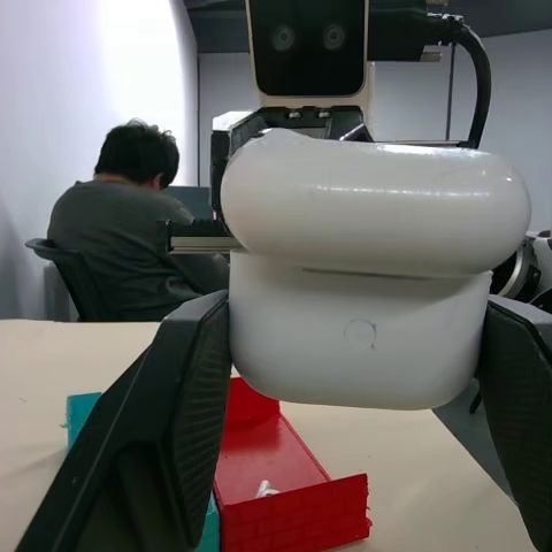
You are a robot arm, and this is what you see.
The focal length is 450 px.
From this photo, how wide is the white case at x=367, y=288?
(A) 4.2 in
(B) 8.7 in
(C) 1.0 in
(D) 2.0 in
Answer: D
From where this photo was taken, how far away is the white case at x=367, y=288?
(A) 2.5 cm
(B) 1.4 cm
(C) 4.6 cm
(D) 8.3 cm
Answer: D
